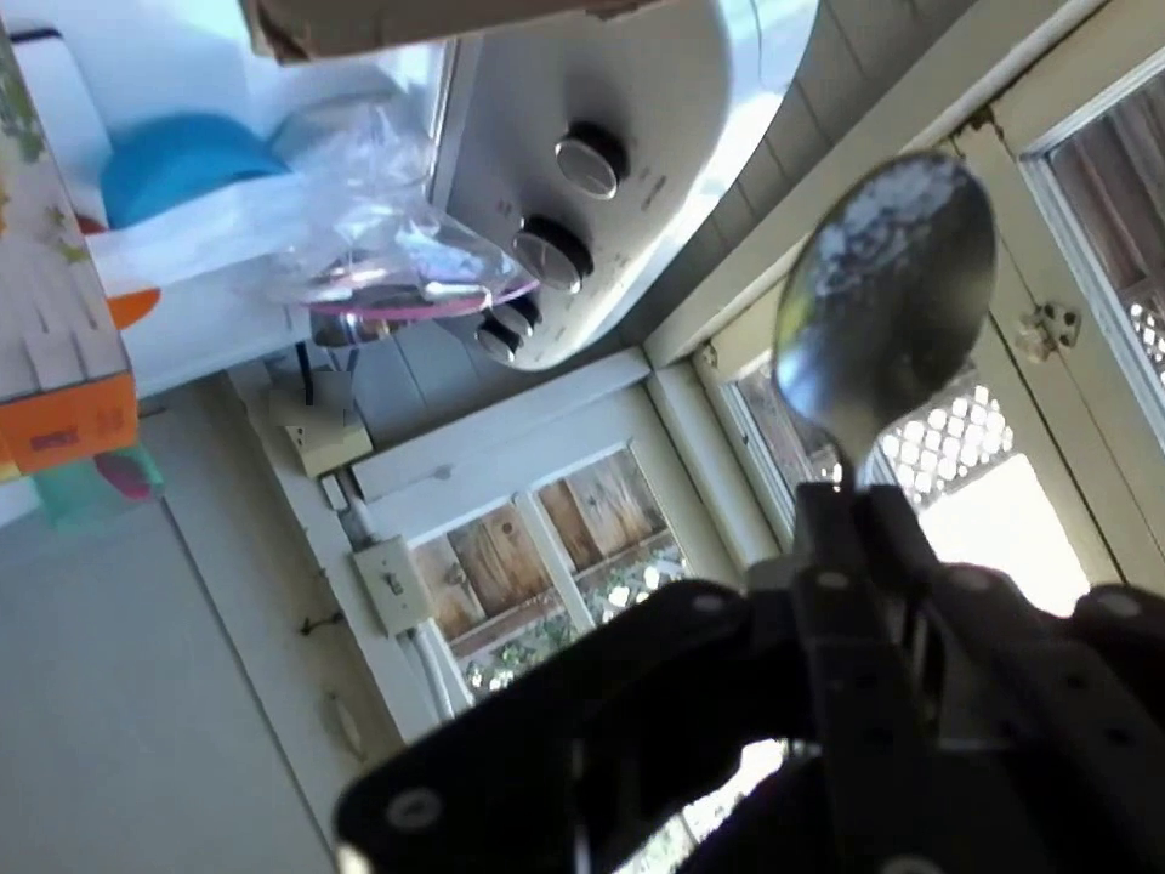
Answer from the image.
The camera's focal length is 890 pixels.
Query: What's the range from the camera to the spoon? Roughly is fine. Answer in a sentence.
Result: The camera is separated from the spoon by 149mm.
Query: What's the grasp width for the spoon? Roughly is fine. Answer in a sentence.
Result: The estimated width of the spoon is 47mm.
